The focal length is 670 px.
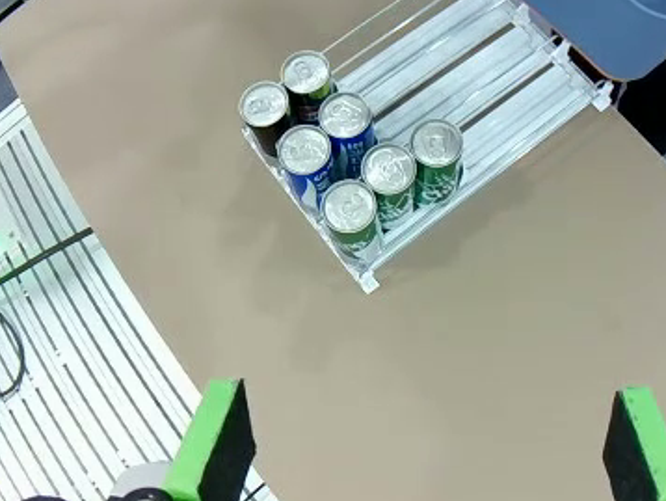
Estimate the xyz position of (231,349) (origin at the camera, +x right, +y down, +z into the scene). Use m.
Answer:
(-0.115, 0.111, 0.743)

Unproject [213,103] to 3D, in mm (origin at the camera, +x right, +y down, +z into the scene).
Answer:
(-154, -183, 826)

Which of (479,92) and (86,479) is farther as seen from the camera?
(86,479)

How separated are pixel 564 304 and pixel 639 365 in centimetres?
11.0

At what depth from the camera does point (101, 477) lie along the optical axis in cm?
85.6

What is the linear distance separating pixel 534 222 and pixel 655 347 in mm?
199

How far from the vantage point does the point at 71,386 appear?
0.90 meters

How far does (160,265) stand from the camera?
780 millimetres

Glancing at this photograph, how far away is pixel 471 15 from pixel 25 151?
28.34 inches

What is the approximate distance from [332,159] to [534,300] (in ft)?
0.89

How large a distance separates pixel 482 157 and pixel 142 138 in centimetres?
42.6

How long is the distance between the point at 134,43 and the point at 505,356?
631 millimetres

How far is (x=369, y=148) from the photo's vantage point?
68.9 cm

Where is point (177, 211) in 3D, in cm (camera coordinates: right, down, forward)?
(-18.8, -4.6, 79.4)

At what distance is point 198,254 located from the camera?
0.78 metres

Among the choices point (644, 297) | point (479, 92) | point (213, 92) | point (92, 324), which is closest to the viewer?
point (644, 297)

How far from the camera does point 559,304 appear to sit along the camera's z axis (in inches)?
27.79

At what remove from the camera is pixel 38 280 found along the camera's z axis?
943mm

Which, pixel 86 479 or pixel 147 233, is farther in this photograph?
pixel 86 479

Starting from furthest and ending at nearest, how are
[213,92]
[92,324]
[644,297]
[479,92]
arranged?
[92,324] → [213,92] → [479,92] → [644,297]

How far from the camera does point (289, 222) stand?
2.533 ft

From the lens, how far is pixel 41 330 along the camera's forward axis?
923 mm

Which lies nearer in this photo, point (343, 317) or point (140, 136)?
point (343, 317)
